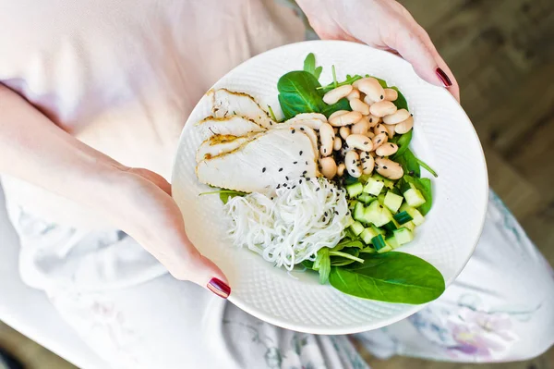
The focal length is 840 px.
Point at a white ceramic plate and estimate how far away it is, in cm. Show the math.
Position in the image: (427, 143)
Endpoints: (209, 257), (472, 127)
Size in pixels = √((472 - 209)² + (257 - 127)²) = 293 px
Actual size ≈ 24.2 cm
Distance from the camera = focal length · actual size / size in pixels = 840 · 24.2 / 293 = 69.4 cm
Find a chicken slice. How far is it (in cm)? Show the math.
Position in the image: (261, 163)
Endpoints: (198, 177), (312, 151)
Size in pixels = √((312 - 198)² + (177 - 151)²) = 117 px
Actual size ≈ 10.1 cm
Distance from the camera = focal length · actual size / size in pixels = 840 · 10.1 / 117 = 72.5 cm
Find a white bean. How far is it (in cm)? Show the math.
Position in the image: (345, 118)
Endpoints: (329, 122), (361, 115)
Size in pixels = √((361 - 329)² + (122 - 115)²) = 33 px
Actual size ≈ 2.9 cm
Distance from the camera = focal length · actual size / size in pixels = 840 · 2.9 / 33 = 73.8 cm
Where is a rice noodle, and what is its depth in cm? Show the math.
Position in the image: (290, 221)
Endpoints: (229, 231), (348, 211)
Size in pixels = √((348 - 229)² + (231 - 211)²) = 121 px
Actual size ≈ 10.2 cm
Distance from the camera = focal length · actual size / size in pixels = 840 · 10.2 / 121 = 70.8 cm
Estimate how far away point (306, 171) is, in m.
0.724
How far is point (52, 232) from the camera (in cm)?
82.9
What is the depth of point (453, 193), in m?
0.694
